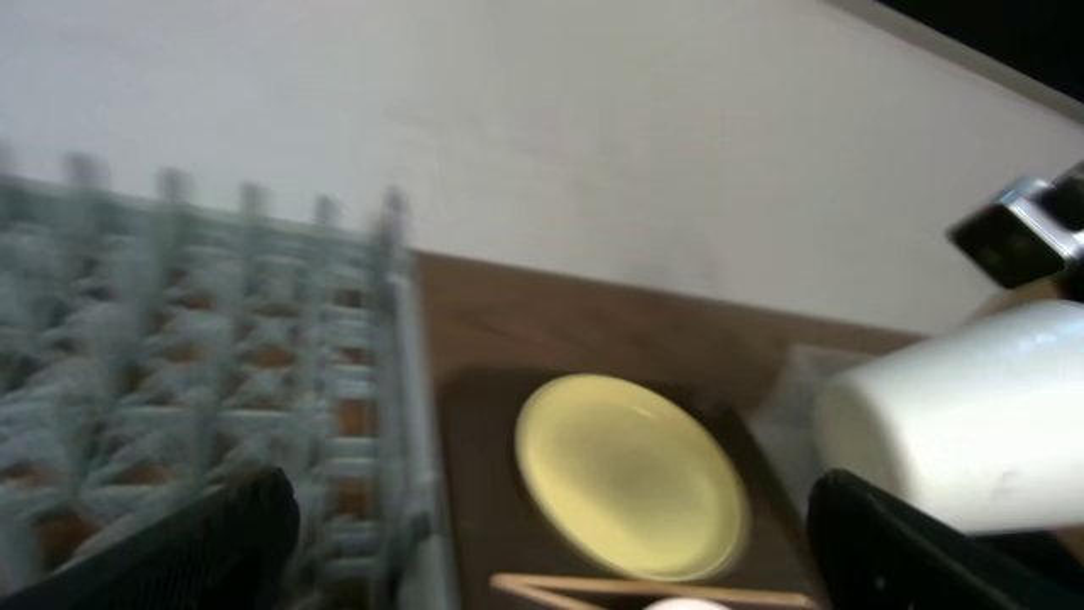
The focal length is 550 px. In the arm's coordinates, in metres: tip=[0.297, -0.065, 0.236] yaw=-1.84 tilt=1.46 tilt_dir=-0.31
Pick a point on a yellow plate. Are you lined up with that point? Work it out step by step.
Yellow plate: at (630, 475)
Where the gripper would land if lowered vertically: below the picture
Offset right in the picture ≈ 0.158 m
Offset up in the picture ≈ 0.235 m
Picture right, in the arm's axes = (cos(yaw), sin(yaw)) = (cos(-1.84), sin(-1.84)) = (-0.266, -0.964)
Picture up, in the arm's axes = (-sin(yaw), cos(yaw)) = (0.964, -0.266)
Move = offset right · picture right + offset up · picture up = 0.158 · (-0.266, -0.964) + 0.235 · (0.964, -0.266) = (0.185, -0.215) m
Goal = tip + move = (0.297, -0.065) + (0.185, -0.215) = (0.482, -0.280) m
Distance to move = √(0.185² + (-0.215)²) = 0.284 m
Lined up (within 0.02 m)? 0.284 ≥ 0.02, so no
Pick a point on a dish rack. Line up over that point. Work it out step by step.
Dish rack: at (212, 346)
Where the gripper would land if lowered vertically: below the picture
Offset right in the picture ≈ -0.164 m
Offset up in the picture ≈ 0.239 m
Picture right, in the arm's axes = (cos(yaw), sin(yaw)) = (cos(-1.84), sin(-1.84)) = (-0.266, -0.964)
Picture up, in the arm's axes = (-sin(yaw), cos(yaw)) = (0.964, -0.266)
Move = offset right · picture right + offset up · picture up = -0.164 · (-0.266, -0.964) + 0.239 · (0.964, -0.266) = (0.274, 0.095) m
Goal = tip + move = (0.297, -0.065) + (0.274, 0.095) = (0.571, 0.030) m
Distance to move = √(0.274² + 0.095²) = 0.290 m
Already lined up (within 0.02 m)? 0.290 ≥ 0.02, so no
